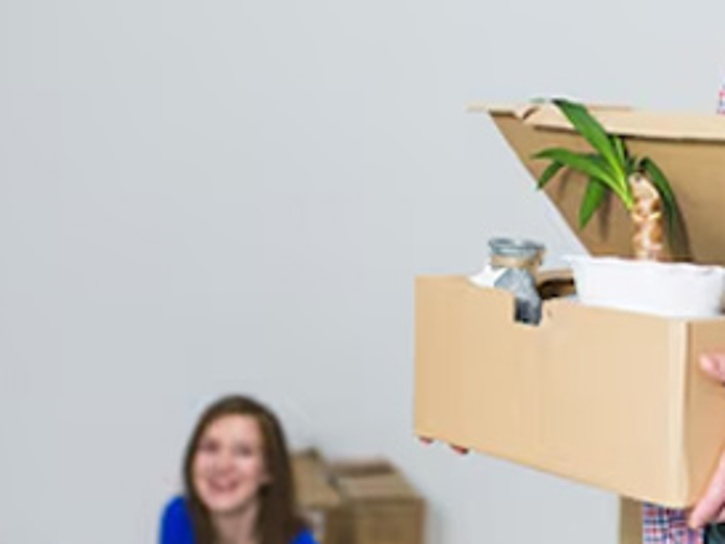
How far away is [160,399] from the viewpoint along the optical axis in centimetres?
394

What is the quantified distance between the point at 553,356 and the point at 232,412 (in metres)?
1.38

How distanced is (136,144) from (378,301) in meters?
0.72

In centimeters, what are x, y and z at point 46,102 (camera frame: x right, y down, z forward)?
(-78, -42, 395)

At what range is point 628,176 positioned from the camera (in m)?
1.30

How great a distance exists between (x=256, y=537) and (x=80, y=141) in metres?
1.66

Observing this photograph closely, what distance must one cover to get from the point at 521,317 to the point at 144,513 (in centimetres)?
283

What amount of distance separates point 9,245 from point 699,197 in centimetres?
298

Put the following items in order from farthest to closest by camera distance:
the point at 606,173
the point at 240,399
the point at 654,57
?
the point at 654,57
the point at 240,399
the point at 606,173

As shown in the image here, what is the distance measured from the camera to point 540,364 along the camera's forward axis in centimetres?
124

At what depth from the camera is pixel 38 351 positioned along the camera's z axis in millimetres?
4025

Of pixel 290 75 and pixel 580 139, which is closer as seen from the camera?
pixel 580 139

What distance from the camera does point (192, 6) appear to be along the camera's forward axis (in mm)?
3817

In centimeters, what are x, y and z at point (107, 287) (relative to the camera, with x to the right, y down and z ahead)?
(-64, 4, 396)

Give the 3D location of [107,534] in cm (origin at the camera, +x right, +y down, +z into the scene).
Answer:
(-64, 66, 399)

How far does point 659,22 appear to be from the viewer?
3.53 m

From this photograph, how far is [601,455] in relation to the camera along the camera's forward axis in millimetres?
1178

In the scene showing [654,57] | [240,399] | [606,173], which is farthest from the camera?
[654,57]

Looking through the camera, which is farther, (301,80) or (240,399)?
(301,80)

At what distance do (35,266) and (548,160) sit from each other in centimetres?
276

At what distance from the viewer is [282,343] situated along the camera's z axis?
3.84 metres

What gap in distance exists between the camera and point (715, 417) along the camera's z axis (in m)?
1.11

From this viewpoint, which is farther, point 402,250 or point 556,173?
point 402,250
